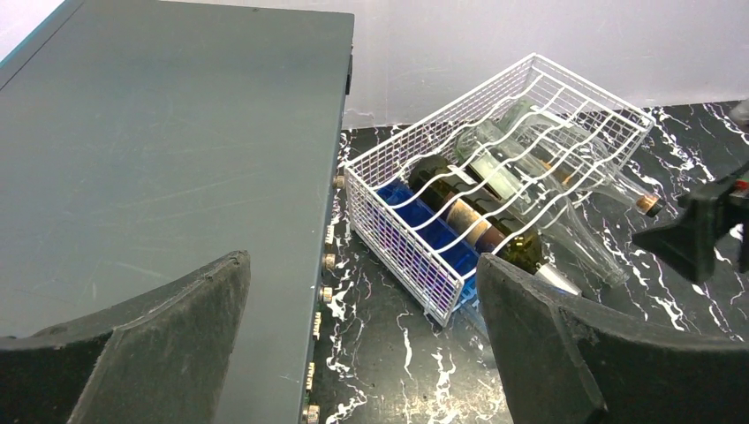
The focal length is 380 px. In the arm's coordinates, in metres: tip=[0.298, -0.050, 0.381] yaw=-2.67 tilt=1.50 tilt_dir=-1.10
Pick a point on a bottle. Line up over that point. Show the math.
Bottle: pixel (521, 252)
Spot straight below the gripper: (366, 324)
Gap right in the picture ≈ 0.195 m
Gap up in the picture ≈ 0.176 m
Picture right, in the arm's axes = (cos(yaw), sin(yaw)) = (cos(-2.67), sin(-2.67)) = (-0.891, -0.454)
Picture up, in the arm's axes = (-sin(yaw), cos(yaw)) = (0.454, -0.891)
Move = gap right × picture right + gap up × picture up = 0.195 × (-0.891, -0.454) + 0.176 × (0.454, -0.891) = (-0.094, -0.245) m
New position = tip + move = (0.298, -0.050) + (-0.094, -0.245) = (0.204, -0.295) m
Distance to move = √((-0.094)² + (-0.245)²) = 0.262 m
Lined up already (within 0.02 m)? 0.262 ≥ 0.02, so no
